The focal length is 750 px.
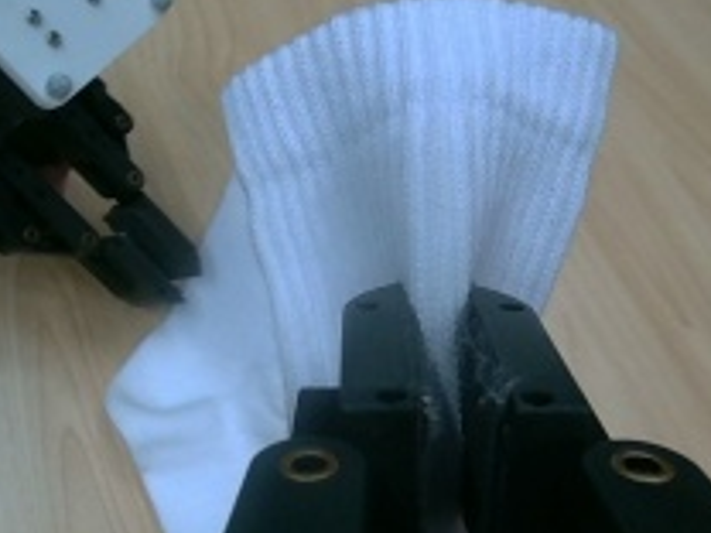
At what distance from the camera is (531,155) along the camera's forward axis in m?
0.123

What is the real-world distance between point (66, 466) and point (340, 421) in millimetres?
246

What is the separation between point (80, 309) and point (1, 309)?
0.033 metres

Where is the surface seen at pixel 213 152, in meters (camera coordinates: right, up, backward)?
(-0.071, 0.057, -0.376)

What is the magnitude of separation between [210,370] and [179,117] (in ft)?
0.471

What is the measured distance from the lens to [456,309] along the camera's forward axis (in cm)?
10.8

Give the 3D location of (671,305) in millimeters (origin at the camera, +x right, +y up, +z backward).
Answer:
(156, -20, -364)

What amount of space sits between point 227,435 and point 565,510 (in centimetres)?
23.7

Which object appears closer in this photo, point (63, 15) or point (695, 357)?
point (63, 15)

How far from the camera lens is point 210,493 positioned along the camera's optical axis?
11.22 inches

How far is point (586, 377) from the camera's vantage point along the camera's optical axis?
1.106 feet

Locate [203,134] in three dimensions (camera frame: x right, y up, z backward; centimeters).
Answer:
(-7.6, 6.6, -38.0)

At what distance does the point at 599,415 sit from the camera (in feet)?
1.077

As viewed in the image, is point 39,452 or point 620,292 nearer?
point 39,452

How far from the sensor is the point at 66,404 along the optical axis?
30.0 cm

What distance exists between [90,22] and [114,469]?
167mm

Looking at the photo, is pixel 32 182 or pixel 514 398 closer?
pixel 514 398

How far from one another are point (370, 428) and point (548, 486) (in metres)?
0.020

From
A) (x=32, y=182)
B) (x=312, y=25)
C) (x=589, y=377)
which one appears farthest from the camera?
(x=312, y=25)

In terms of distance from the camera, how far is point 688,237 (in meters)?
0.388

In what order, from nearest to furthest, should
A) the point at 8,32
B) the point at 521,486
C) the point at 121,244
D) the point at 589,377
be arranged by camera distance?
the point at 521,486 < the point at 8,32 < the point at 121,244 < the point at 589,377

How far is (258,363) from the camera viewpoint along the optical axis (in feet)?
1.031

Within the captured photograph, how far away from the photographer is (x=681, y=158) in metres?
0.417
